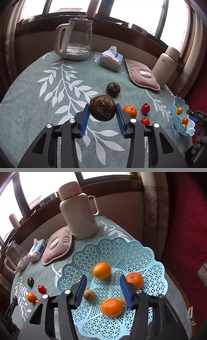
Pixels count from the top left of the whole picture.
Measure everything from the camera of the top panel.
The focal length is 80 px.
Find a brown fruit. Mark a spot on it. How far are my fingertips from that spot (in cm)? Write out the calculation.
Where the fingertips would meet: pixel (102, 105), depth ≈ 13.1 cm
Brown fruit: pixel (102, 107), depth ≈ 10.7 cm
Forward = object depth - fingertip depth = 10.7 - 13.1 = -2.4 cm
Right of the fingertips ≈ 0.0 cm
Down from the fingertips ≈ -0.3 cm
Distance = sqrt(forward^2 + right^2 + down^2) = sqrt((-2.4)^2 + 0.0^2 + (-0.3)^2) = 2.4 cm
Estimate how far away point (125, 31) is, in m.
0.425
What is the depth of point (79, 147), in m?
0.107
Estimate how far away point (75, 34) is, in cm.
27.5
